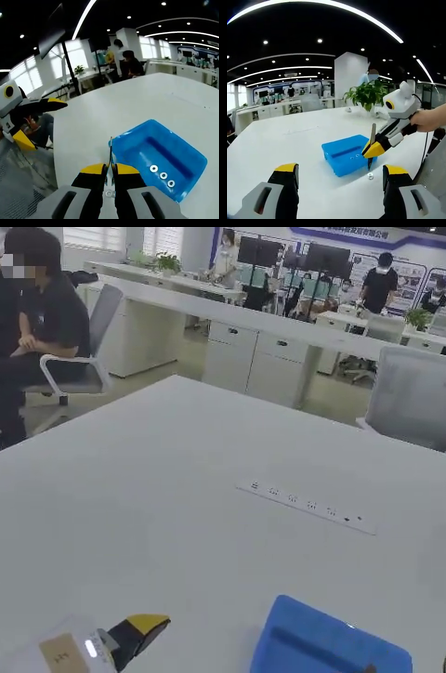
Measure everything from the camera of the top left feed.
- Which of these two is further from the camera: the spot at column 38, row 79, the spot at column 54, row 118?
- The spot at column 38, row 79.
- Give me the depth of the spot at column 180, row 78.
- 72.1 cm.
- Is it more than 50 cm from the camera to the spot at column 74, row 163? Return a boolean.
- False
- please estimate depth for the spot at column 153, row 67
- 265.0 cm.
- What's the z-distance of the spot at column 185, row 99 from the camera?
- 36.4 cm.
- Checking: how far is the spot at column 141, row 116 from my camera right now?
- 32.3 cm.
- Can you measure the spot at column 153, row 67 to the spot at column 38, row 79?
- 437.4 cm.
